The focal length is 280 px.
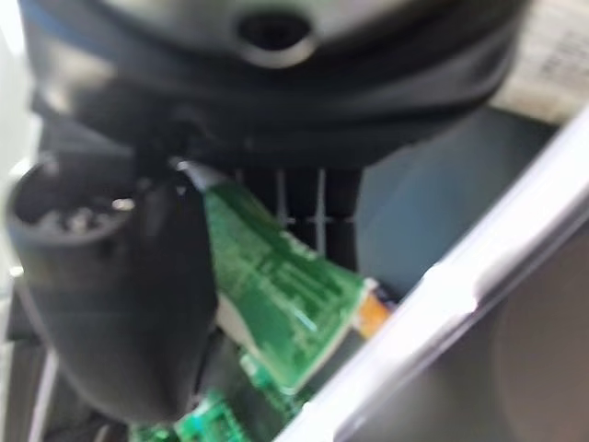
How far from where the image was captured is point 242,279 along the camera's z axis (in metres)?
0.091

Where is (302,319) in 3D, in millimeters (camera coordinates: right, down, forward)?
(3, 27, 85)

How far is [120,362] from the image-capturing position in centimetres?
6.2

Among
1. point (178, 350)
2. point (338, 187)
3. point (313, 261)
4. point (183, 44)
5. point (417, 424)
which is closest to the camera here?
point (183, 44)

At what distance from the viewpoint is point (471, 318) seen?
15.8cm

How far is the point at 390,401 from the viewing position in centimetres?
18.5

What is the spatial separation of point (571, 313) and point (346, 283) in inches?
6.02

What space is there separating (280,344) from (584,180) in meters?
0.158

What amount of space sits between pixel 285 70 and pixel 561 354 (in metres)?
0.220

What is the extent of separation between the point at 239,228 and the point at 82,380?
0.056m

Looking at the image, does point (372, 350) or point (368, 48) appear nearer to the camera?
point (368, 48)

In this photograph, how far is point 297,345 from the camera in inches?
3.29

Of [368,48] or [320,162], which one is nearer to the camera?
[368,48]

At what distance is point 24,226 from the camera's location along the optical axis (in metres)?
0.050

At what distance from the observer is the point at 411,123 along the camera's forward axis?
6.1 cm

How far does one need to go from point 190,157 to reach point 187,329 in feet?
0.142

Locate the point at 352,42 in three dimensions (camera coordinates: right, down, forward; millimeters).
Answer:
(10, -31, 45)

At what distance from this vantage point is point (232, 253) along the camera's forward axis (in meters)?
0.093

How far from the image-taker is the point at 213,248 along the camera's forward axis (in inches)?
3.66

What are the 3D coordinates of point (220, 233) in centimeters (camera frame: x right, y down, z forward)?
(-2.5, 0.1, 9.4)

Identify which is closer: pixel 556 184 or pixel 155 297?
pixel 155 297

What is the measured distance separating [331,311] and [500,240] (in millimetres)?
120

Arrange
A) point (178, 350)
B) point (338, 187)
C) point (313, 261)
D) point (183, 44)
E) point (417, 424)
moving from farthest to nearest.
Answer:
point (417, 424), point (338, 187), point (313, 261), point (178, 350), point (183, 44)
